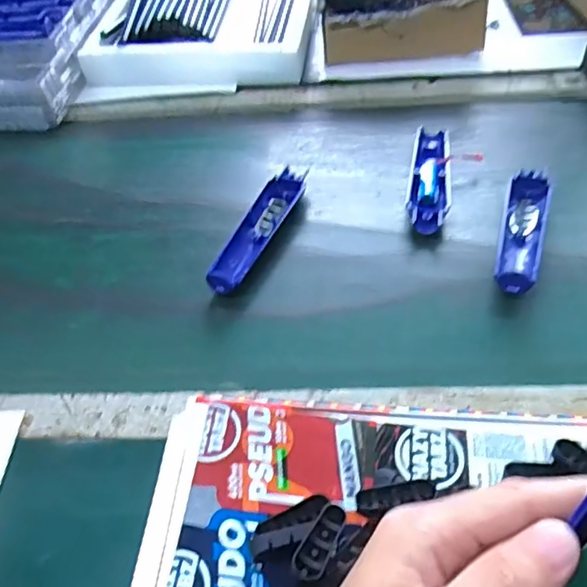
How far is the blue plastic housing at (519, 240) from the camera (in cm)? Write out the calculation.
Edge pixels: (532, 170), (513, 294)
Physical size: about 11.2 cm
Apparent size = sqrt((532 - 513)^2 + (294 - 170)^2) = 125 px
Focal length: about 580 px
Distance from the camera = focal length * physical size / apparent size = 580 * 11.2 / 125 = 52.0 cm
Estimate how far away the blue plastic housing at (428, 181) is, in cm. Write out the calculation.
Edge pixels: (439, 130), (423, 235)
Physical size: about 10.7 cm
Apparent size = sqrt((439 - 423)^2 + (235 - 130)^2) = 106 px
Distance from the camera = focal length * physical size / apparent size = 580 * 10.7 / 106 = 58.5 cm
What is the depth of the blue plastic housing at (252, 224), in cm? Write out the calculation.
Edge pixels: (308, 169), (220, 295)
Physical size: about 14.5 cm
Apparent size = sqrt((308 - 220)^2 + (295 - 169)^2) = 154 px
Distance from the camera = focal length * physical size / apparent size = 580 * 14.5 / 154 = 54.6 cm
